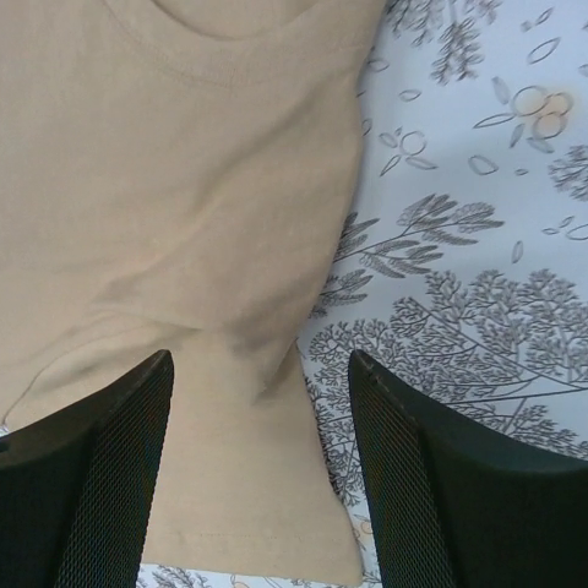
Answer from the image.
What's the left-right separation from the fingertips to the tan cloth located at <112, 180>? The side-to-side move that centers the gripper on the tan cloth located at <112, 180> is 68 mm left.
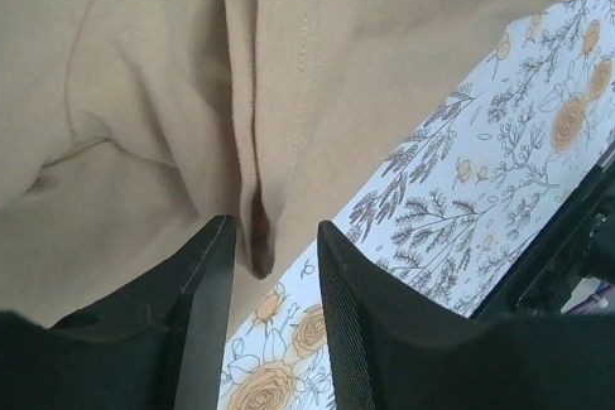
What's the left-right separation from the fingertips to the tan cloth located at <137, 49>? The side-to-side move that centers the gripper on the tan cloth located at <137, 49> is 37 mm left.
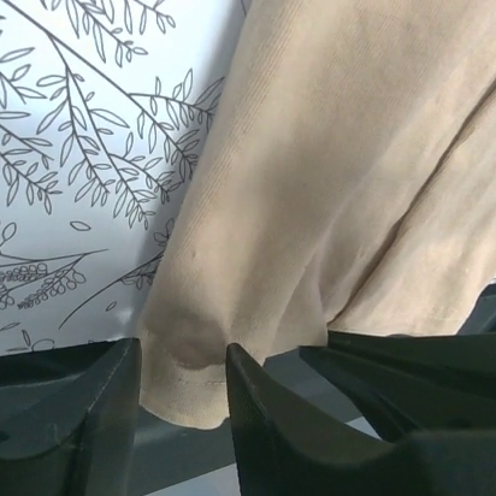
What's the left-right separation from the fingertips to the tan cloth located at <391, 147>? The side-to-side move that centers the gripper on the tan cloth located at <391, 147> is 66 mm right.
